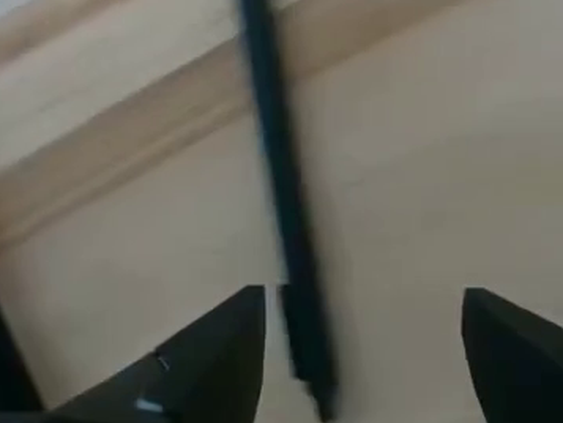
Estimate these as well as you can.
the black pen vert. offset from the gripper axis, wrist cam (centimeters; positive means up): -3.0
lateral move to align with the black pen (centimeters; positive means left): 1.5
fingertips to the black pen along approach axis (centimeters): 4.9
